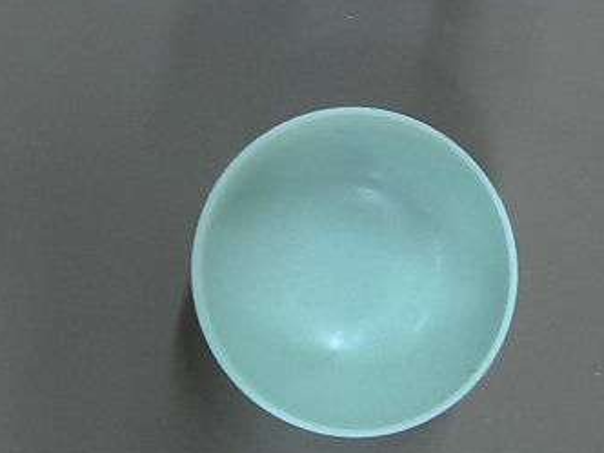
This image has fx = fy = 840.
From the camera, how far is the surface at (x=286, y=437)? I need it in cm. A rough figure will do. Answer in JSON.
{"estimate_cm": 41}
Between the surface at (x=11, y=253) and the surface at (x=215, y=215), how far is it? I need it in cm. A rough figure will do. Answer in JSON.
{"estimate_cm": 11}
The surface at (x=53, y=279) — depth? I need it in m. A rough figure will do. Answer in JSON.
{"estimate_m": 0.40}
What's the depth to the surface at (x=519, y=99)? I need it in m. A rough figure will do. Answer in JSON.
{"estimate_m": 0.41}
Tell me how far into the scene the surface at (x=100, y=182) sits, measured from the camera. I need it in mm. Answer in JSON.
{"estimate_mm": 404}
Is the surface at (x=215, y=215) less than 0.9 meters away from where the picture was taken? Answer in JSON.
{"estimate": true}
